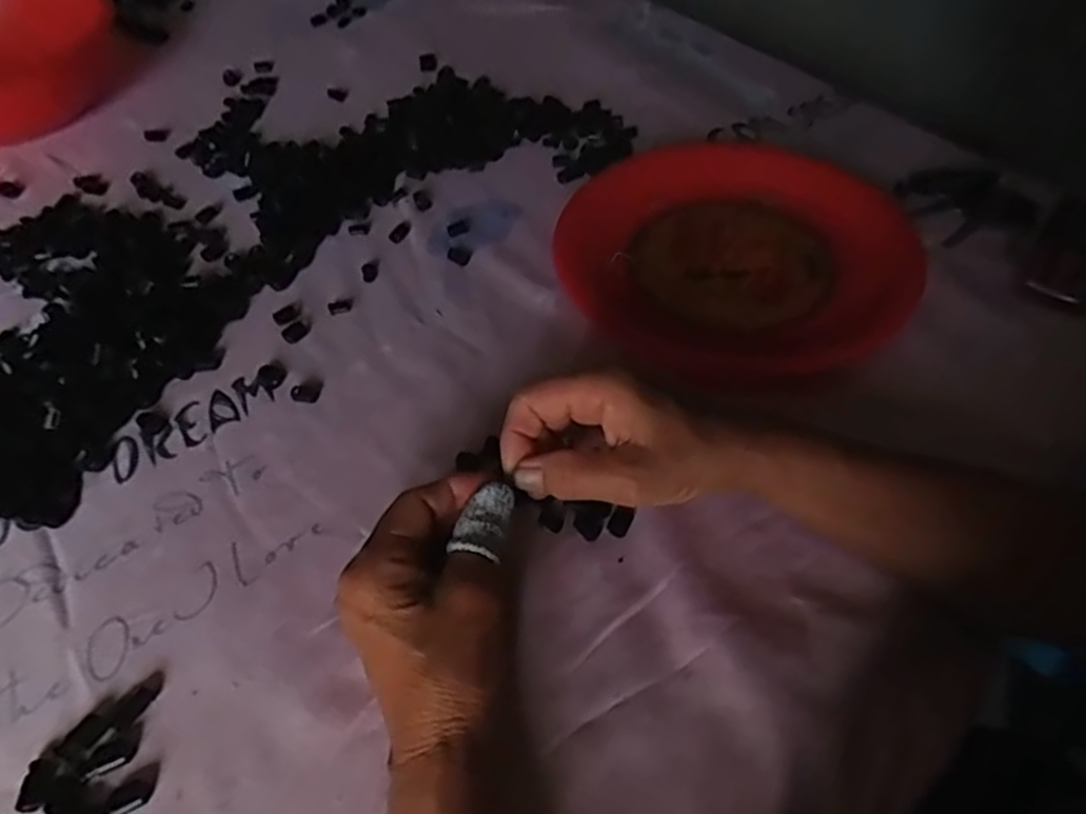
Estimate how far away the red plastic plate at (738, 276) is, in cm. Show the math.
Endpoints: (554, 262), (925, 262)
Physical size ≈ 28.1 cm
Size in the image = 925 − 554 = 371 px
Focal length ≈ 720 px
Depth = focal length × physical size / size in the image = 720 × 28.1 / 371 = 54.5 cm
